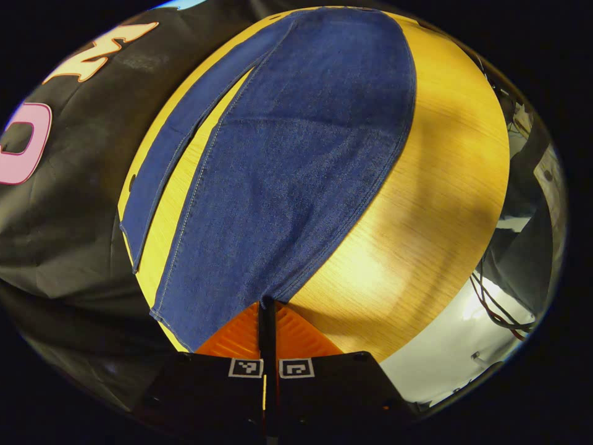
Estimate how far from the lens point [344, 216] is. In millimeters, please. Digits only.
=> 117
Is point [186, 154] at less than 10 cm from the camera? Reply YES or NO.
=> NO.
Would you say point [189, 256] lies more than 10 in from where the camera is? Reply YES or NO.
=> NO.
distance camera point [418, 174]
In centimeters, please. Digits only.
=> 10.0
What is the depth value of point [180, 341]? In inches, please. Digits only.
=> 6.7
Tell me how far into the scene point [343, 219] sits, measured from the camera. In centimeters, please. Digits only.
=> 11.8
